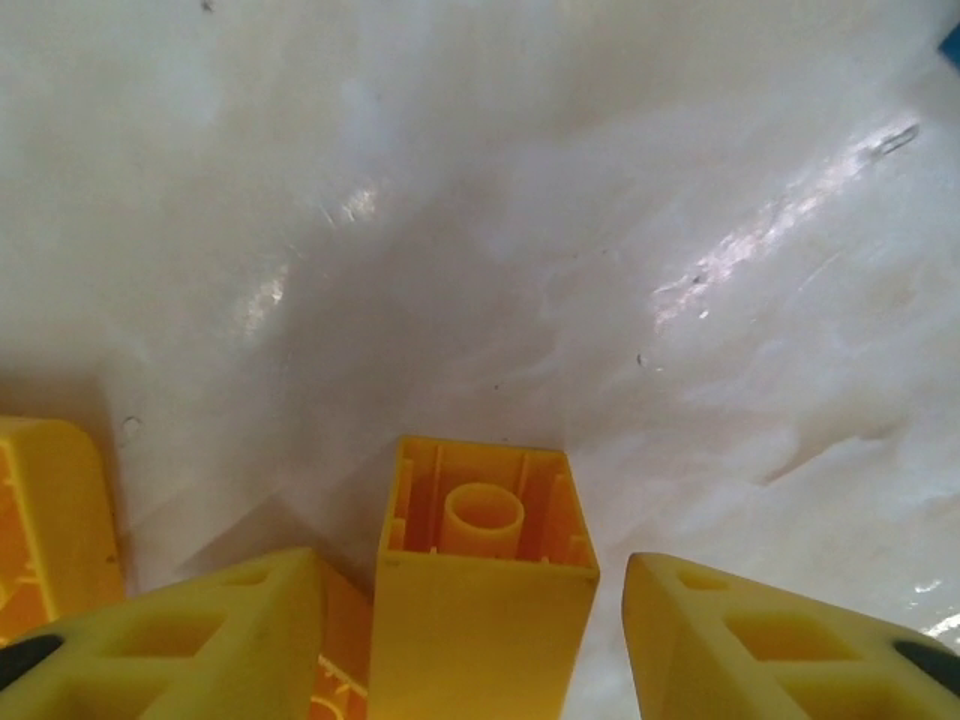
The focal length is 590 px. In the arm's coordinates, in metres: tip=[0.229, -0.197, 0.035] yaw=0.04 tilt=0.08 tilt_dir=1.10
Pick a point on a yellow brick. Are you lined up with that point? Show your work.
Yellow brick: at (480, 600)
Where the gripper would land: (475, 580)
Gap right in the picture ≈ 0.000 m
Gap up in the picture ≈ 0.006 m (as if seen from straight overhead; perspective puts the point's pixel below the landing spot)
Picture right, in the arm's axes = (cos(yaw), sin(yaw)) = (cos(0.04), sin(0.04)) = (0.999, 0.040)
Picture up, in the arm's axes = (-sin(yaw), cos(yaw)) = (-0.040, 0.999)
Move = gap right · picture right + gap up · picture up = 0.000 · (0.999, 0.040) + 0.006 · (-0.040, 0.999) = (0.000, 0.006) m
New position = tip + move = (0.229, -0.197) + (0.000, 0.006) = (0.229, -0.191) m
Length of the move = √(0.000² + 0.006²) = 0.006 m
Lined up (within 0.02 m)? 0.006 < 0.02, so yes
